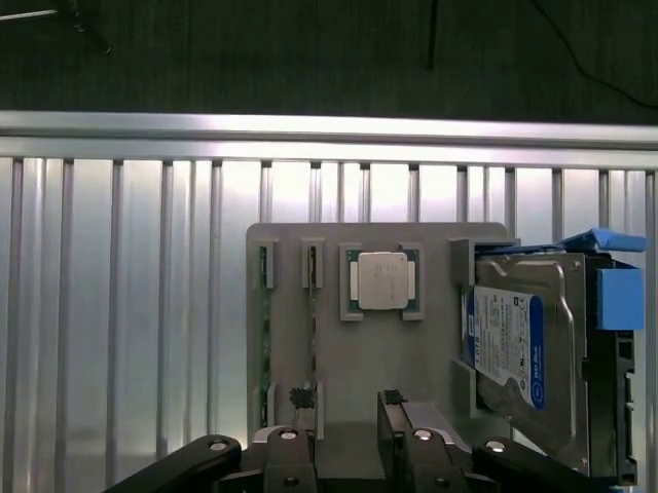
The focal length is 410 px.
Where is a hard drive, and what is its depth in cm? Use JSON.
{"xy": [553, 370], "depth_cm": 19.4}
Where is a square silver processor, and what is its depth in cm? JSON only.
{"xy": [382, 269], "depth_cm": 30.5}
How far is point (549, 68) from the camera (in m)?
1.21
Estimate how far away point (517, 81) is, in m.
1.20
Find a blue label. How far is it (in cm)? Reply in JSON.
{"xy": [538, 395], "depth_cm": 20.7}
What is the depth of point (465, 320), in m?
0.30
